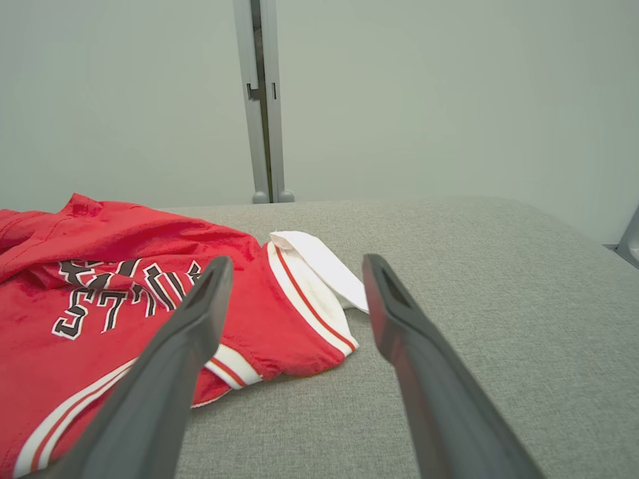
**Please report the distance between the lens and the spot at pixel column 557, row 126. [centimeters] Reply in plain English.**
As far as I can tell, the spot at pixel column 557, row 126 is 81.3 cm from the camera.

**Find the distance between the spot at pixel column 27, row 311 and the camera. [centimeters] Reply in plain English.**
From where the picture was taken, the spot at pixel column 27, row 311 is about 26.1 cm away.

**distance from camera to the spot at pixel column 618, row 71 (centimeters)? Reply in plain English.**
The camera's distance to the spot at pixel column 618, row 71 comes out to 75.7 cm.

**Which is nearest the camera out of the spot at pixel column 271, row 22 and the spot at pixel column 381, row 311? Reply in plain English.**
The spot at pixel column 271, row 22 and the spot at pixel column 381, row 311 differ in depth, and the closer of them is the spot at pixel column 381, row 311.

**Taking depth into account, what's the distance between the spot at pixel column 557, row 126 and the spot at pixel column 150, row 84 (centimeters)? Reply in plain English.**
The real-world distance between the spot at pixel column 557, row 126 and the spot at pixel column 150, row 84 is approximately 95.1 cm.

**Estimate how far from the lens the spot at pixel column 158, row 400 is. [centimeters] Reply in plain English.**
Seen from the camera, the spot at pixel column 158, row 400 lies at a depth of 5.9 cm.

